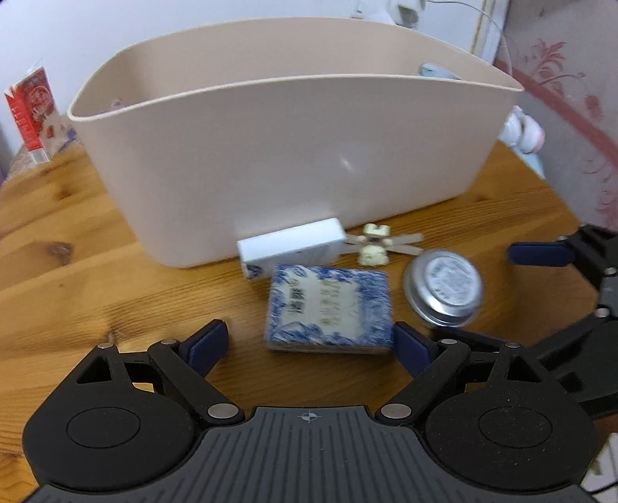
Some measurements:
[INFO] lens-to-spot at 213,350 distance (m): 0.118
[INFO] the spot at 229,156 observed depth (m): 0.113
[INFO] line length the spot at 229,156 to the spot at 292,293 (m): 0.075
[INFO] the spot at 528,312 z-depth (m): 0.171
